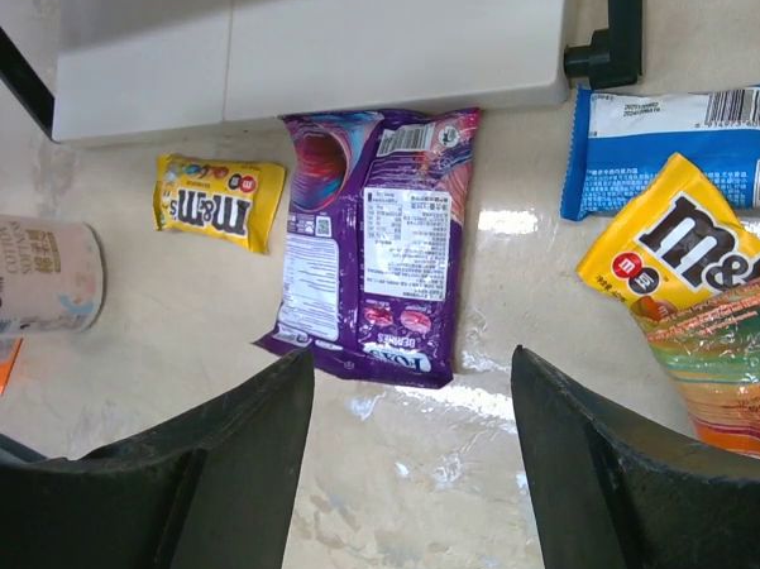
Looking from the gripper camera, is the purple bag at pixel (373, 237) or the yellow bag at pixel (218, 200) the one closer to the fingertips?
The purple bag.
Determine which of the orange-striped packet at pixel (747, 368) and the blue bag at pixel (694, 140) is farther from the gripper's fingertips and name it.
The blue bag.
